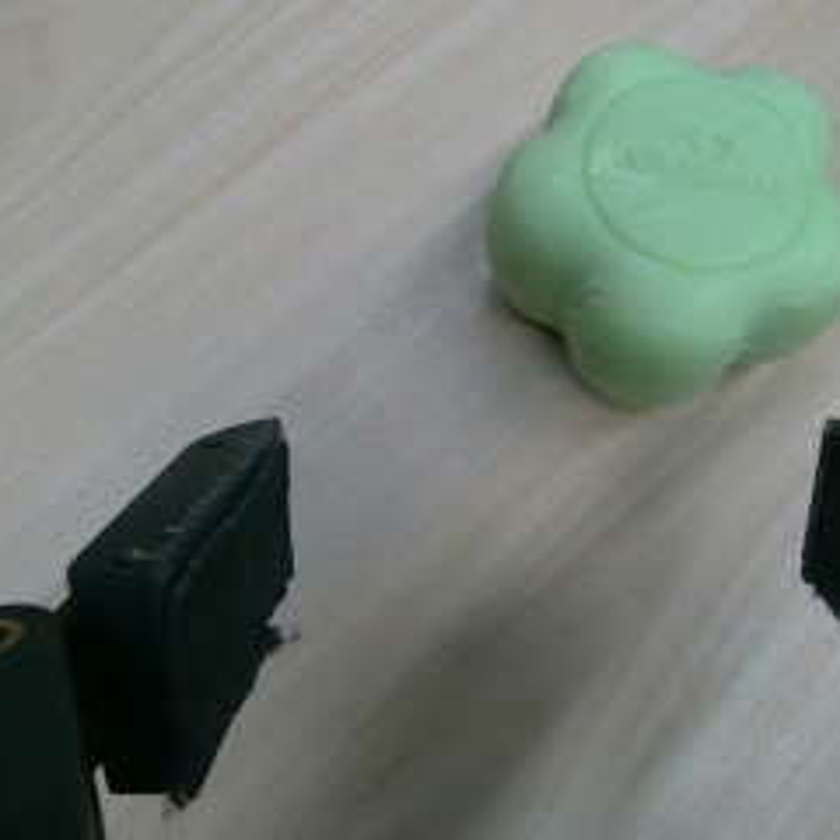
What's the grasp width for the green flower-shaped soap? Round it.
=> Around 6 cm.
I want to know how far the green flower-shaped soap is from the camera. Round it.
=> Around 12 cm.
